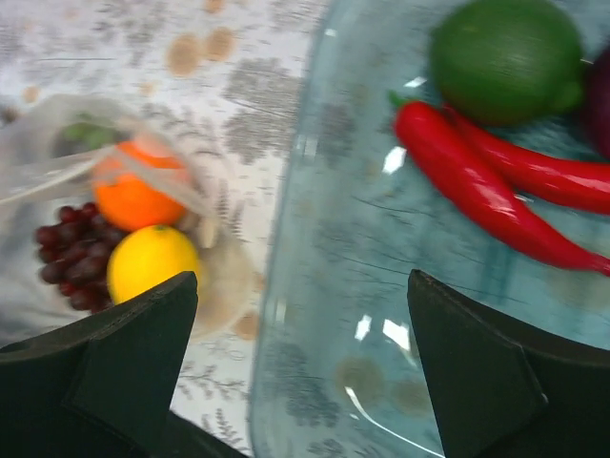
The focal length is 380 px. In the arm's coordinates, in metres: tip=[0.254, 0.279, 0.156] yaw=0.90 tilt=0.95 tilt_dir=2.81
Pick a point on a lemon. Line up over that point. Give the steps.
Lemon: at (153, 253)
Spot straight below the gripper: (383, 259)
Gap right in the picture ≈ -0.155 m
Gap up in the picture ≈ 0.004 m
Picture right, in the arm's axes = (cos(yaw), sin(yaw)) = (cos(0.90), sin(0.90)) = (0.622, 0.783)
Picture up, in the arm's axes = (-sin(yaw), cos(yaw)) = (-0.783, 0.622)
Move = gap right · picture right + gap up · picture up = -0.155 · (0.622, 0.783) + 0.004 · (-0.783, 0.622) = (-0.100, -0.119) m
Target = tip + move = (0.254, 0.279) + (-0.100, -0.119) = (0.154, 0.160) m
Distance to move = √((-0.100)² + (-0.119)²) = 0.155 m
Lined up already (within 0.02 m)? 0.155 ≥ 0.02, so no
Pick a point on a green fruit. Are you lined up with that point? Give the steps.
Green fruit: at (505, 56)
Spot straight below the gripper: (383, 259)
Gap right in the picture ≈ 0.077 m
Gap up in the picture ≈ 0.109 m
Picture right, in the arm's axes = (cos(yaw), sin(yaw)) = (cos(0.90), sin(0.90)) = (0.622, 0.783)
Picture up, in the arm's axes = (-sin(yaw), cos(yaw)) = (-0.783, 0.622)
Move = gap right · picture right + gap up · picture up = 0.077 · (0.622, 0.783) + 0.109 · (-0.783, 0.622) = (-0.037, 0.128) m
Target = tip + move = (0.254, 0.279) + (-0.037, 0.128) = (0.217, 0.407) m
Distance to move = √((-0.037)² + 0.128²) = 0.133 m
Lined up (within 0.02 m)? 0.133 ≥ 0.02, so no
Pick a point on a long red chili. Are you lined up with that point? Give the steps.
Long red chili: at (439, 150)
Spot straight below the gripper: (383, 259)
Gap right in the picture ≈ 0.043 m
Gap up in the picture ≈ 0.068 m
Picture right, in the arm's axes = (cos(yaw), sin(yaw)) = (cos(0.90), sin(0.90)) = (0.622, 0.783)
Picture up, in the arm's axes = (-sin(yaw), cos(yaw)) = (-0.783, 0.622)
Move = gap right · picture right + gap up · picture up = 0.043 · (0.622, 0.783) + 0.068 · (-0.783, 0.622) = (-0.026, 0.076) m
Target = tip + move = (0.254, 0.279) + (-0.026, 0.076) = (0.228, 0.355) m
Distance to move = √((-0.026)² + 0.076²) = 0.080 m
Lined up (within 0.02 m)? 0.080 ≥ 0.02, so no
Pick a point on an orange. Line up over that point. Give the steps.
Orange: at (130, 204)
Spot straight below the gripper: (383, 259)
Gap right in the picture ≈ -0.178 m
Gap up in the picture ≈ 0.041 m
Picture right, in the arm's axes = (cos(yaw), sin(yaw)) = (cos(0.90), sin(0.90)) = (0.622, 0.783)
Picture up, in the arm's axes = (-sin(yaw), cos(yaw)) = (-0.783, 0.622)
Move = gap right · picture right + gap up · picture up = -0.178 · (0.622, 0.783) + 0.041 · (-0.783, 0.622) = (-0.143, -0.114) m
Target = tip + move = (0.254, 0.279) + (-0.143, -0.114) = (0.111, 0.165) m
Distance to move = √((-0.143)² + (-0.114)²) = 0.183 m
Lined up already (within 0.02 m)? 0.183 ≥ 0.02, so no
